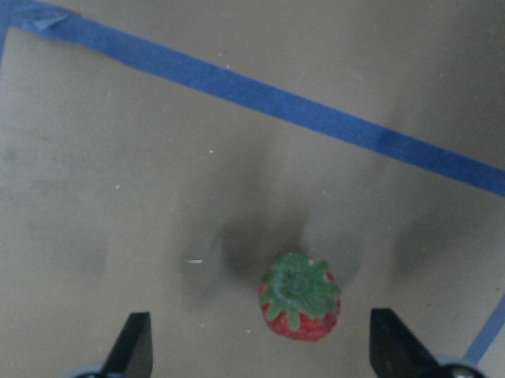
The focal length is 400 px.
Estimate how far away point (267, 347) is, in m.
0.18
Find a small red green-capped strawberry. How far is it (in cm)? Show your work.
Pixel: (299, 290)
Edges: (297, 339), (301, 253)
Span in pixels = sqrt((301 - 297)**2 + (339 - 253)**2) = 86 px
Physical span ~ 3.3 cm
Distance = focal length * physical span / span in pixels = 400 * 3.3 / 86 = 15.3 cm
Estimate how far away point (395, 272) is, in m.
0.18
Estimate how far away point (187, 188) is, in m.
0.15
